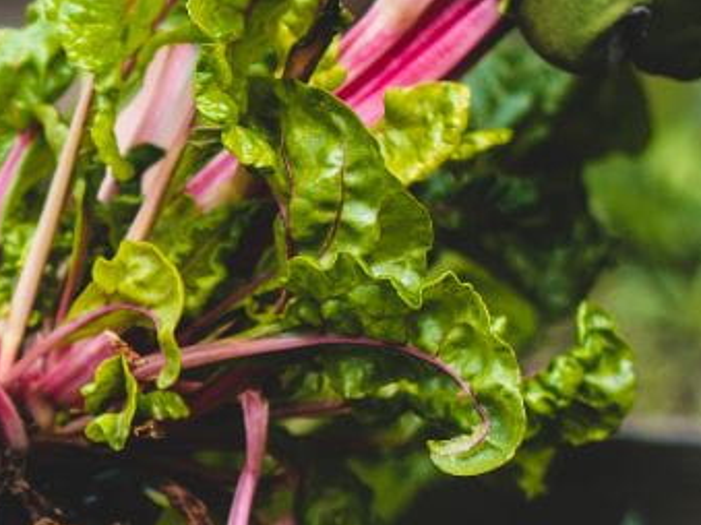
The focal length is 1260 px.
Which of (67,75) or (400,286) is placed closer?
(400,286)

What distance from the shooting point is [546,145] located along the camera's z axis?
1.03 metres

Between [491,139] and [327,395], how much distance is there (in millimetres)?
195

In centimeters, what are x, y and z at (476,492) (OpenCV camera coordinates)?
(15, 28, 152)

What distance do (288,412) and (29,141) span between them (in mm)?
271

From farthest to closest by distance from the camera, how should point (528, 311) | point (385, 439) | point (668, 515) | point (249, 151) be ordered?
point (668, 515) → point (528, 311) → point (385, 439) → point (249, 151)

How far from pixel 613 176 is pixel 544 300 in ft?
3.25

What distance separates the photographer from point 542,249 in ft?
3.35

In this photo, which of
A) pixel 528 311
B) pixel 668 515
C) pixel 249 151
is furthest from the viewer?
pixel 668 515

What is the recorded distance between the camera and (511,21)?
2.70 ft

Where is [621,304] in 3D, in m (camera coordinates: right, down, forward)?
(0.54, 0.09, 2.56)

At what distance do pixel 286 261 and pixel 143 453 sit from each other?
0.18 meters

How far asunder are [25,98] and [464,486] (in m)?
0.79

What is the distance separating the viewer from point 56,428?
2.68ft

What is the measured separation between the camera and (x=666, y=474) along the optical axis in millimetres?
1547

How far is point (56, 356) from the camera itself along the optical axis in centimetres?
81

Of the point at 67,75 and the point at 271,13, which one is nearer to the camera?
the point at 271,13

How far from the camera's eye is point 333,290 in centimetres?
73

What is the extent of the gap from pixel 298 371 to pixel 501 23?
0.84ft

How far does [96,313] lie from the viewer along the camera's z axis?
77 cm

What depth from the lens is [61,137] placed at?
0.86 metres

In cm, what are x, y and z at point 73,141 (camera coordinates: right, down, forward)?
(-18, -8, 81)

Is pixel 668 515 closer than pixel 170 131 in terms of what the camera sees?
No
